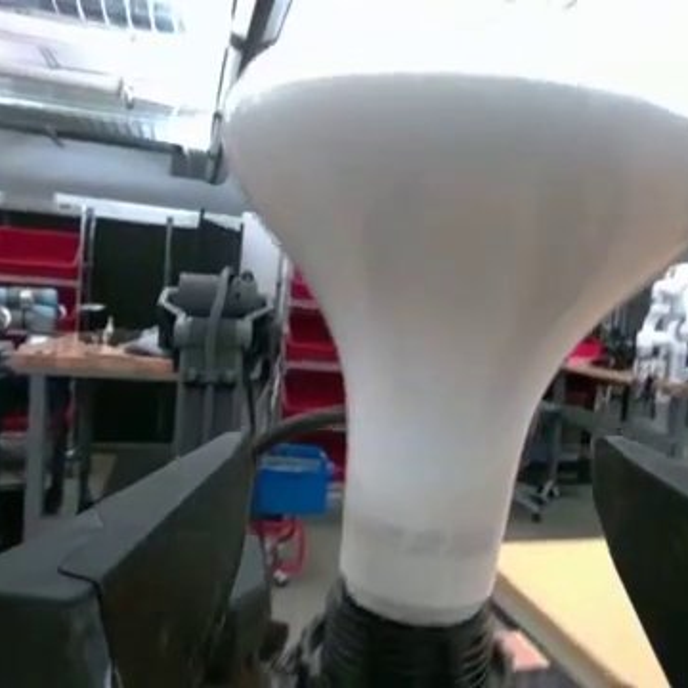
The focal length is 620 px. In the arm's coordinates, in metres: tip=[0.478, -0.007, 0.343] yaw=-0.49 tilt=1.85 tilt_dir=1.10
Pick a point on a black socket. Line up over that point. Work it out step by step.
Black socket: pixel (409, 641)
Spot straight below the gripper: (425, 456)
Error right in the image ≈ 0.000 m
Error up in the image ≈ 0.001 m
Image right, in the arm's axes = (cos(yaw), sin(yaw)) = (cos(-0.49), sin(-0.49)) = (0.882, -0.471)
Image up, in the arm's axes = (-sin(yaw), cos(yaw)) = (0.471, 0.882)
Move = error right × image right + error up × image up = 0.000 × (0.882, -0.471) + 0.001 × (0.471, 0.882) = (0.000, 0.001) m
Goal = tip + move = (0.478, -0.007) + (0.000, 0.001) = (0.478, -0.006) m
Length of the move = √(0.000² + 0.001²) = 0.001 m
Lined up before moving (within 0.02 m)? 0.001 < 0.02, so yes
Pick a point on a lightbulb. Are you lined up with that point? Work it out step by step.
Lightbulb: pixel (488, 327)
Spot straight below the gripper: (425, 456)
Error right in the image ≈ 0.007 m
Error up in the image ≈ -0.010 m (as if seen from straight overhead; perspective puts the point's pixel above the landing spot)
Image right, in the arm's axes = (cos(yaw), sin(yaw)) = (cos(-0.49), sin(-0.49)) = (0.882, -0.471)
Image up, in the arm's axes = (-sin(yaw), cos(yaw)) = (0.471, 0.882)
Move = error right × image right + error up × image up = 0.007 × (0.882, -0.471) + (-0.010) × (0.471, 0.882) = (0.001, -0.012) m
Goal = tip + move = (0.478, -0.007) + (0.001, -0.012) = (0.479, -0.019) m
Length of the move = √(0.001² + (-0.012)²) = 0.012 m
Lined up (within 0.02 m)? 0.012 < 0.02, so yes
